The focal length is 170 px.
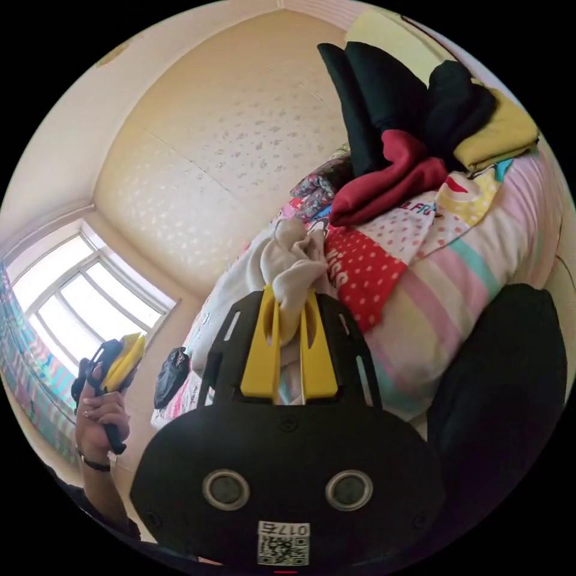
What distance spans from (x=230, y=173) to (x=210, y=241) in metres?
0.724

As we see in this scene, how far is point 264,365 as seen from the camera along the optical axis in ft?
0.225

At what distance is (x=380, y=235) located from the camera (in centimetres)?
19.9

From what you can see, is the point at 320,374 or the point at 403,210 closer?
the point at 320,374

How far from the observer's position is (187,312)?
1.730 m

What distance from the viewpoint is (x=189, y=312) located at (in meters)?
1.754

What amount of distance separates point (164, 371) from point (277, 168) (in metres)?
1.718

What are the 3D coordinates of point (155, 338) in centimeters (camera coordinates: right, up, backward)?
(-126.9, -41.9, -128.3)

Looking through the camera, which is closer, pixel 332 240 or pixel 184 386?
pixel 332 240

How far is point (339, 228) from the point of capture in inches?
12.92

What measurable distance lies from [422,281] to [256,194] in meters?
1.626

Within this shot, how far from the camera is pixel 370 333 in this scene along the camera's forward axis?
0.143 metres

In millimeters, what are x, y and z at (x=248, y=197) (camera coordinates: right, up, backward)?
(-374, 916, -1405)

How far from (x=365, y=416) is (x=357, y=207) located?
0.948 ft

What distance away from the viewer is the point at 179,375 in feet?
1.889

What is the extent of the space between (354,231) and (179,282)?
221.9 centimetres

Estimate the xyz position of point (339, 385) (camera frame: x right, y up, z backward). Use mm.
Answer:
(21, -37, -61)

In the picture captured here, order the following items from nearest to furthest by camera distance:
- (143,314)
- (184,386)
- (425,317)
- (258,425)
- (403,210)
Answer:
(258,425)
(425,317)
(403,210)
(184,386)
(143,314)

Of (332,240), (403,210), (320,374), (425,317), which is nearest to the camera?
(320,374)

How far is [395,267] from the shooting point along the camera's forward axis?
0.145m

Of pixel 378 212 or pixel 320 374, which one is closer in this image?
pixel 320 374

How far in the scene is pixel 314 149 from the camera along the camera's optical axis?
1156 mm

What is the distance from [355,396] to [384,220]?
9.77 inches
